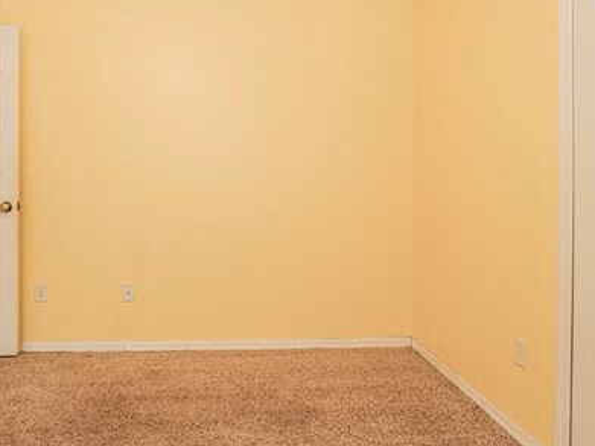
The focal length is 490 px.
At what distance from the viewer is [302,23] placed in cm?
314

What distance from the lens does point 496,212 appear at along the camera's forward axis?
96.8 inches

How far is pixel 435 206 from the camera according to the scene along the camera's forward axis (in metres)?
3.07

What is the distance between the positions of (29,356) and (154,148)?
1529 millimetres

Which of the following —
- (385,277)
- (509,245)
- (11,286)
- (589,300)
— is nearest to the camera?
(589,300)

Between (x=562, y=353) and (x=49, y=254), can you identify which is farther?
(x=49, y=254)

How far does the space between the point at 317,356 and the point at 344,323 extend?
316 millimetres

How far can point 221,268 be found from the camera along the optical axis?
3233 mm

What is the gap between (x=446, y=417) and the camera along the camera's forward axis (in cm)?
250

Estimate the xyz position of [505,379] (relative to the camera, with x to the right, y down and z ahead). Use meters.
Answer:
(0.94, 0.71, 2.43)

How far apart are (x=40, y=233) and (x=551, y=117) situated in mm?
2900

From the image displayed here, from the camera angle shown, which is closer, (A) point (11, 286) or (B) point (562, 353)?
(B) point (562, 353)

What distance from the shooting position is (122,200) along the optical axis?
3.09m

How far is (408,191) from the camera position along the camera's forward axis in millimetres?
3382

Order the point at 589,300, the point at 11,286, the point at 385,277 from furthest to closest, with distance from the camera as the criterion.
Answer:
the point at 385,277, the point at 11,286, the point at 589,300

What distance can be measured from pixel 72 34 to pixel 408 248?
2.65 meters

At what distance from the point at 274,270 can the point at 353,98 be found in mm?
1266

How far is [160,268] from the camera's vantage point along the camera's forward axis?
3.17 metres

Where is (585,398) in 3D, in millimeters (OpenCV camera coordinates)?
(1040, 630, 1985)

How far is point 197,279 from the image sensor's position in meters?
3.21

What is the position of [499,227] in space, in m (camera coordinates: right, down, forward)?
(0.95, 0.01, 2.44)

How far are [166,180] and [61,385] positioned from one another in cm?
134

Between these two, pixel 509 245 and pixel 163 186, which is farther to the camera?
pixel 163 186
